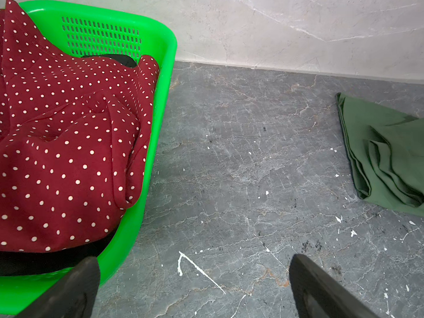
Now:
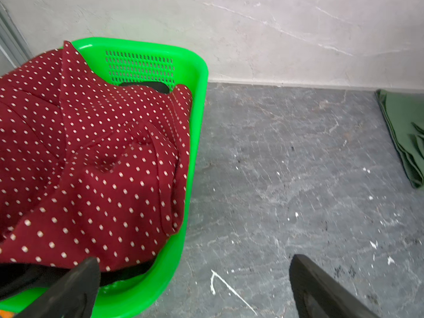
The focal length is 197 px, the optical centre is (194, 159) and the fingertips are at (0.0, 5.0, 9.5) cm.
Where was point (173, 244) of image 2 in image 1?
[129, 219]
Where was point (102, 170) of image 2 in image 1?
[47, 140]
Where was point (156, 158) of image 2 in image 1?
[110, 126]
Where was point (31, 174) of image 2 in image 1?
out of view
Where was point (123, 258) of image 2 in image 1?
[68, 237]
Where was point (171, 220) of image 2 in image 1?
[124, 191]
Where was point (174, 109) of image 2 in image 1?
[139, 80]
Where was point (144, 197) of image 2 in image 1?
[95, 168]
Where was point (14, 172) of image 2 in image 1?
out of view
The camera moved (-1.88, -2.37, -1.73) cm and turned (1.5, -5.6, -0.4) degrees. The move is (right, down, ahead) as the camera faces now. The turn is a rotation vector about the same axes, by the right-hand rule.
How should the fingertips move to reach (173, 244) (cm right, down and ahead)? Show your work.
In image 1: (129, 219)
Lens distortion: small
With the camera's turn undone = (129, 219) rotated by (-1.5, 5.6, 0.4) degrees = (149, 223)
Shift in x = 149 - 173 = -24 px
Pixels from centre = 149 - 194 = -45 px
Depth = (focal length * move right - pixels from centre * move ahead) / shift = (197 * (-1.88) - (-45) * (-1.73)) / (-24) = (-370.36 - 77.85) / (-24) = -448.21 / (-24) = 18.7 cm
Right of the camera ~ -2.0 cm
Down from the camera ~ 7.5 cm
Offset = (right, down, depth) - fingertips = (-2.0, 7.5, 18.7) - (0.0, 5.0, 9.5) = (-2.0, 2.5, 9.2) cm
Between the fingers? no
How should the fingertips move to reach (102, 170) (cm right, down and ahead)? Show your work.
In image 1: (47, 140)
Lens distortion: small
With the camera's turn undone = (47, 140) rotated by (-1.5, 5.6, 0.4) degrees = (75, 145)
Shift in x = 75 - 102 = -27 px
Pixels from centre = 75 - 194 = -119 px
Depth = (focal length * move right - pixels from centre * move ahead) / shift = (197 * (-1.88) - (-119) * (-1.73)) / (-27) = (-370.36 - 205.87) / (-27) = -576.23 / (-27) = 21.3 cm
Right of the camera = (x - centre x) * depth / focal length = (102 - 194) * 21.3 / 197 = -9.9 cm
Down from the camera = (y - centre y) * depth / focal length = (170 - 159) * 21.3 / 197 = 1.2 cm
Offset = (right, down, depth) - fingertips = (-9.9, 1.2, 21.3) - (0.0, 5.0, 9.5) = (-9.9, -3.8, 11.8) cm
Between the fingers? no
